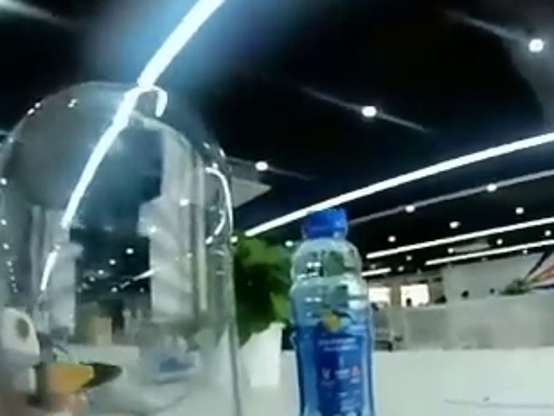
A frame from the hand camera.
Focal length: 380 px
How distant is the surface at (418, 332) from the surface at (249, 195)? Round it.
About 253 centimeters.
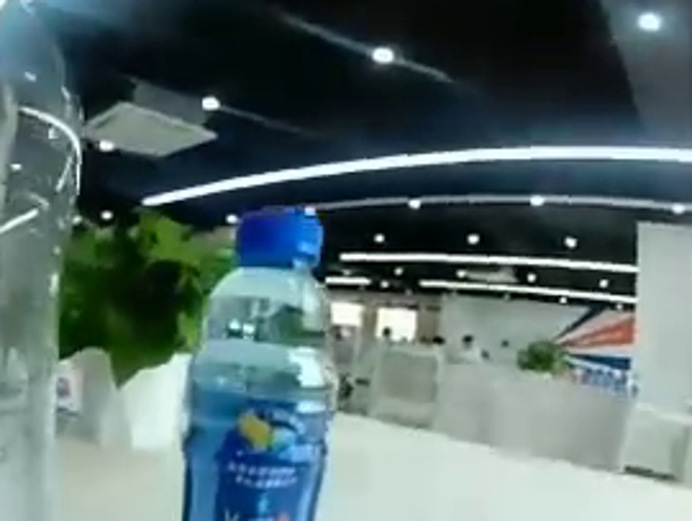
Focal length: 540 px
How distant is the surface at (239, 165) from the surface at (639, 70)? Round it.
About 345 centimeters.
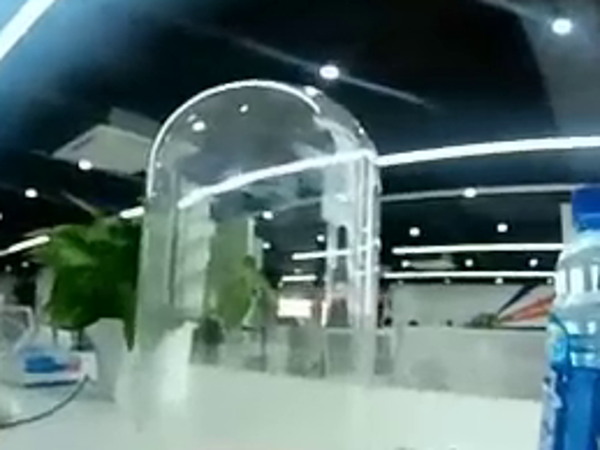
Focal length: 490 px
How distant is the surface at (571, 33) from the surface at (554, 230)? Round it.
About 273 centimeters.
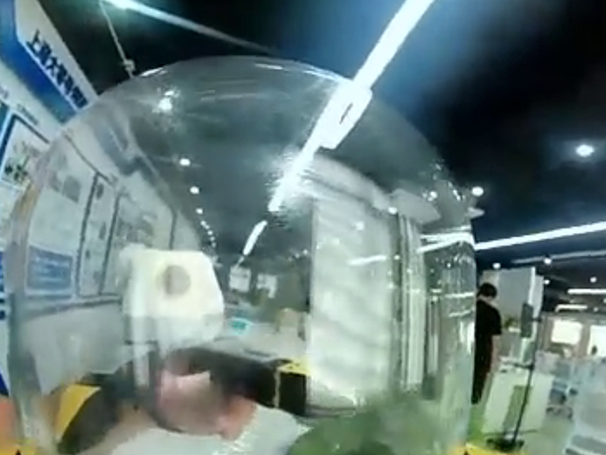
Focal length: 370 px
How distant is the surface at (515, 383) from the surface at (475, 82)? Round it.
About 293 centimeters.
